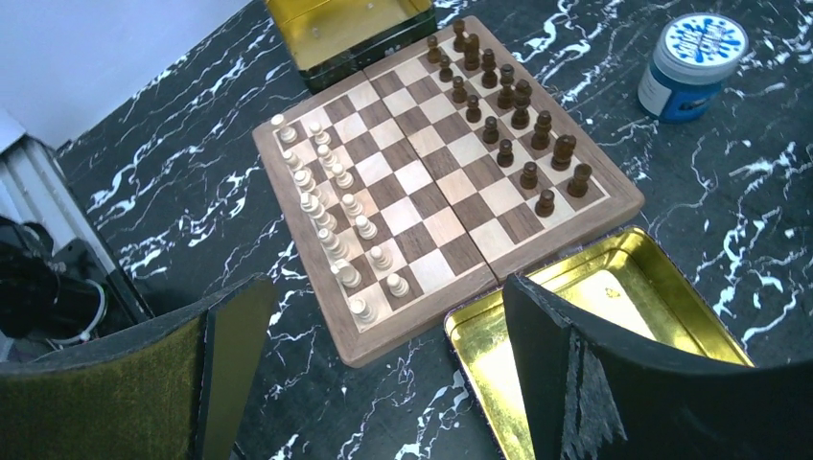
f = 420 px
Q1. I need the approach-axis distance from the fingertips to the board @ [447, 205]. Use cm. A rough figure will do.
A1. 18 cm.

Q2. I need the approach-axis distance from the fingertips to the gold tray @ [619, 280]. Use cm. A rough figure will do.
A2. 11 cm.

Q3. I need the approach-axis distance from the fingertips to the blue jar. Use cm. A rough figure will do.
A3. 25 cm.

Q4. Where does the gold tray @ [619, 280] sit, left or right, with respect to the gripper?
A4. Right.

Q5. Quick one: lateral offset from the jaws to the blue jar, in cm? A rough figure will do.
A5. Right: 26 cm.

